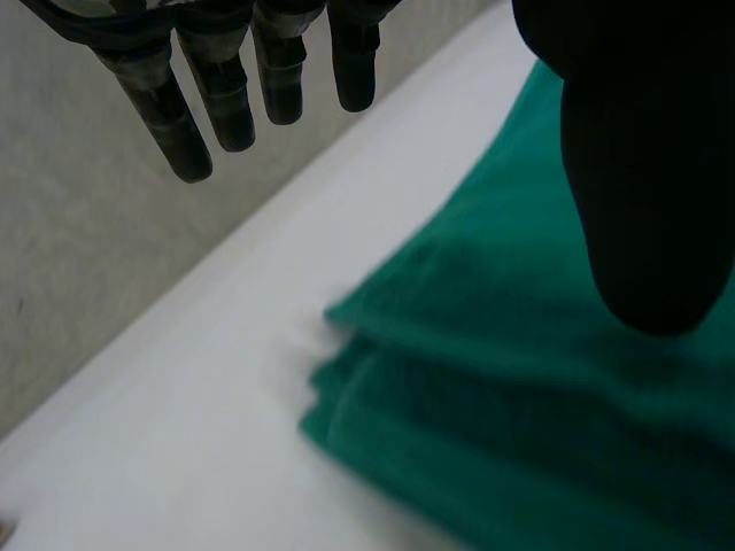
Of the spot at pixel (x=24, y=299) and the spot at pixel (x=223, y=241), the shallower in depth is the spot at pixel (x=24, y=299).
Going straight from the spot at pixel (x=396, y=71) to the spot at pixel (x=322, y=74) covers 14.1 centimetres.
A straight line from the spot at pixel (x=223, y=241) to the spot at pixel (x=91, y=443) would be 35.1 centimetres long.
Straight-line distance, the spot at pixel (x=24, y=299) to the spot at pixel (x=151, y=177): 20.3 centimetres.
